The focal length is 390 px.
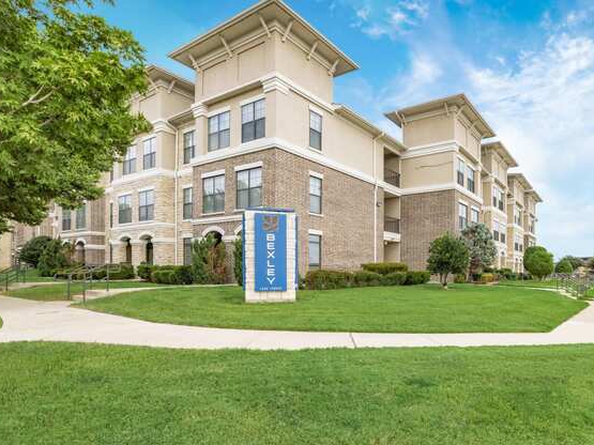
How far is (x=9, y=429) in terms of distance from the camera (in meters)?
3.50

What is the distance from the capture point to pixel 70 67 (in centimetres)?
671

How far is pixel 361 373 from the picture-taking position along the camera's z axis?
4703 mm

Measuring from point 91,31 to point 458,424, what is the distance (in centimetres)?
977

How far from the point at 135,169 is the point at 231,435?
82.4 feet

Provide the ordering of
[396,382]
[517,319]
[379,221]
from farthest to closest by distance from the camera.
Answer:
[379,221], [517,319], [396,382]

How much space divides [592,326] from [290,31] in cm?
1639

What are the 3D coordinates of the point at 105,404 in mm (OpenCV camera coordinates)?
(-1910, 1826, 3964)

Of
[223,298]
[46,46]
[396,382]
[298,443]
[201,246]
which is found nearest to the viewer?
[298,443]

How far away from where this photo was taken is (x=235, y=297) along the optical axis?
1248 centimetres

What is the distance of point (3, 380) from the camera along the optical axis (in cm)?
476

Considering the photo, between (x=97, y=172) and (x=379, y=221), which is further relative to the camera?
(x=379, y=221)

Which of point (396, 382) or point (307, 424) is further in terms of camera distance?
point (396, 382)

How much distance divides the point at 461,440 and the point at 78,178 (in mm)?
16951

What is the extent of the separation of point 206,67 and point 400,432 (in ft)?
69.5

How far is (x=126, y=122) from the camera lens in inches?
345

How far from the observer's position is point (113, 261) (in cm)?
2689

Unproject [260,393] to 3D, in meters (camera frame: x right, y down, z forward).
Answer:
(-0.38, 1.83, 4.16)

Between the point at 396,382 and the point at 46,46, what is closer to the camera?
the point at 396,382

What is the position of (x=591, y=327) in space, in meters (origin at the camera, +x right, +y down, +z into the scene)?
(6.91, 2.47, 8.69)

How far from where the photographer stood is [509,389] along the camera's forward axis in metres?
4.20

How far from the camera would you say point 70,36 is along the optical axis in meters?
8.36

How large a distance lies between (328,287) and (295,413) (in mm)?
12996
